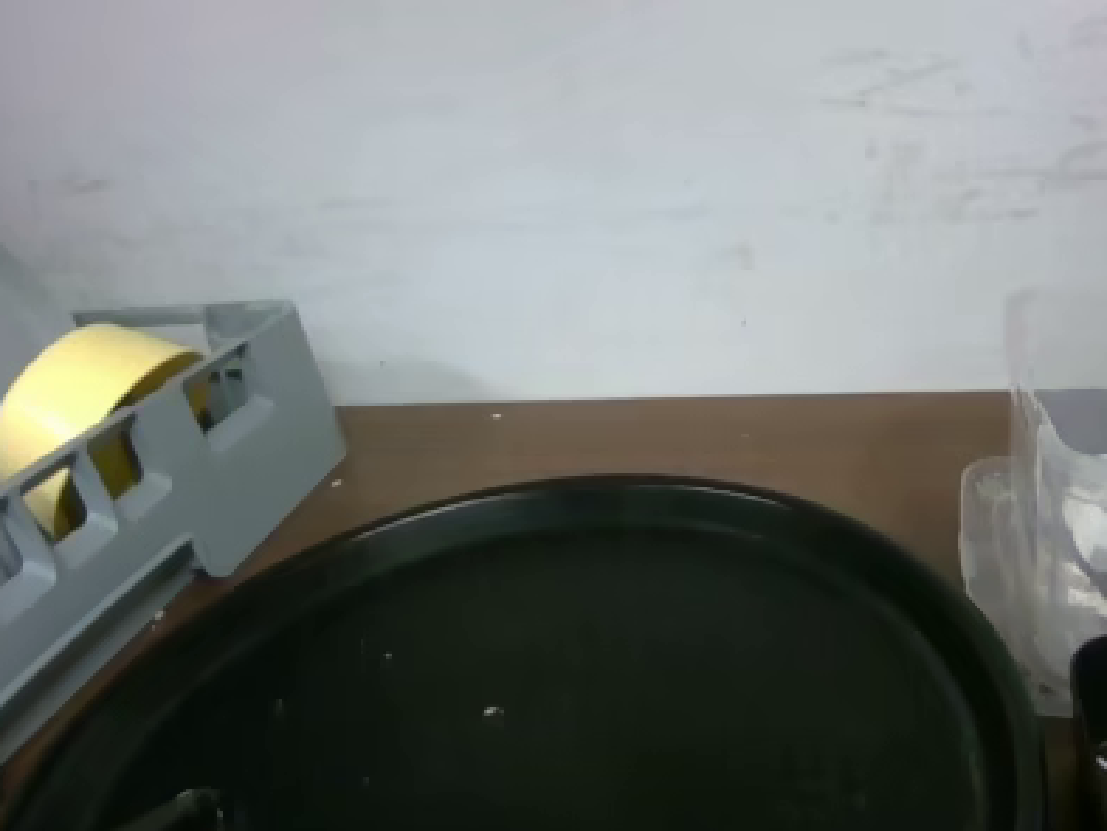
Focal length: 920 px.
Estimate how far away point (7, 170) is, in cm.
63.3
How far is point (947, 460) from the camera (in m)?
0.52
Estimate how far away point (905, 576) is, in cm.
39.5
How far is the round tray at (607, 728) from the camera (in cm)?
33.4
